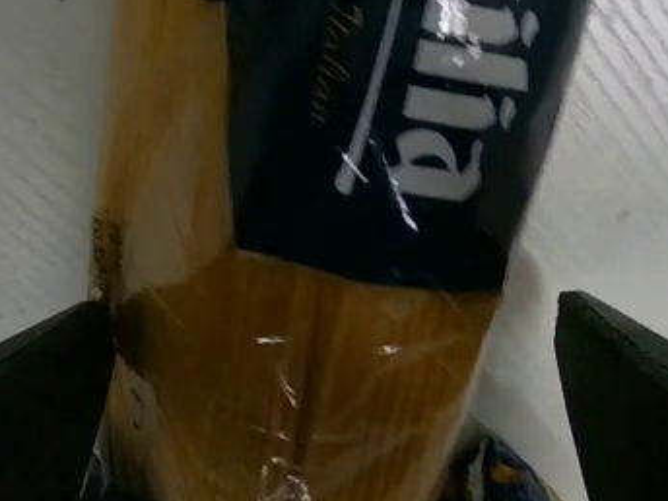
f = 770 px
Ranking the spot at pixel <484, 500> and the spot at pixel <476, 305> by depth, the farther comes out as the spot at pixel <484, 500>.
The distance between the lens and the spot at pixel <511, 395> is 17 centimetres.
In this image, the depth of the spot at pixel <620, 478> is roughly 11 centimetres.
The spot at pixel <68, 383> and the spot at pixel <484, 500> are 8 centimetres apart.
The camera is separated from the spot at pixel <68, 383> by 13 centimetres.
The estimated depth of the spot at pixel <338, 220> from the camera is 11 centimetres.
